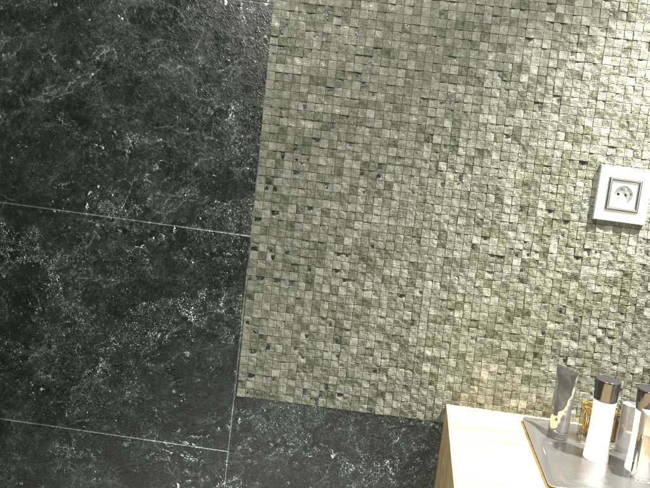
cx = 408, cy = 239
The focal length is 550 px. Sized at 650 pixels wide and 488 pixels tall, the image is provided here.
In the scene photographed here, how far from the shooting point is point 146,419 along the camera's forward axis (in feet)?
4.59

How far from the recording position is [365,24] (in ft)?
4.25

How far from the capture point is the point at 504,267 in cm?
133

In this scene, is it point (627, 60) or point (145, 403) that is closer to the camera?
point (627, 60)

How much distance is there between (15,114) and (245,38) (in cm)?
59

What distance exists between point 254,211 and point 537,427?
0.84 meters

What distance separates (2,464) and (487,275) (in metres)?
1.33

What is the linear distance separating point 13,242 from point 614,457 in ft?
4.93

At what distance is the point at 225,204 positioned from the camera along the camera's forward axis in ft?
4.41

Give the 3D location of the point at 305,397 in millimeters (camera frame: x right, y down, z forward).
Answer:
(-256, 392, 1380)

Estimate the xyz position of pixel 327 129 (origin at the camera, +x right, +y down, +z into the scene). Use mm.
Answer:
(-192, -261, 1320)

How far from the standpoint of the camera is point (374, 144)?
132cm

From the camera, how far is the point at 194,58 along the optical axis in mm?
1318

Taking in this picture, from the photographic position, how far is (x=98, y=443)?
1.41 metres

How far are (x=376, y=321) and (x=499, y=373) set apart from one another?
12.9 inches

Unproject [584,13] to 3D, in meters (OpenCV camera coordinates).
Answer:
(0.41, -0.52, 1.28)

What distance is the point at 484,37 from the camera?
1.29 meters

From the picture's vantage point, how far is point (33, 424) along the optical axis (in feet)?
4.63

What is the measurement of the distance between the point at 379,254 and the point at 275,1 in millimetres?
641

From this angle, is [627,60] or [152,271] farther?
[152,271]

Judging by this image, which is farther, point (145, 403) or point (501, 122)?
point (145, 403)
